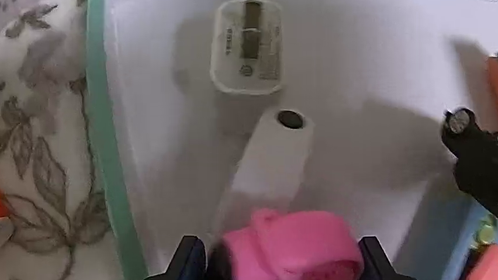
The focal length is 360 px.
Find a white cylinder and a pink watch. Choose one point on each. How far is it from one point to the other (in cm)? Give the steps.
White cylinder: at (273, 155), depth ≈ 10.9 cm
Pink watch: at (285, 265), depth ≈ 8.7 cm
Offset in the image plane ≈ 2.8 cm
Depth offset = 10.9 - 8.7 = 2.2 cm
Distance = √(offset in the image plane² + depth offset²) = √(2.8² + 2.2²) = 3.6 cm
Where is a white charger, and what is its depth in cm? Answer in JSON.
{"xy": [249, 47], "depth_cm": 12.2}
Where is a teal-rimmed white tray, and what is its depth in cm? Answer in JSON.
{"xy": [100, 57], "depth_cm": 14.1}
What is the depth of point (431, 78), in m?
0.176
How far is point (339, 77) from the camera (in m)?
0.170
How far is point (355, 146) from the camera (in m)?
0.160
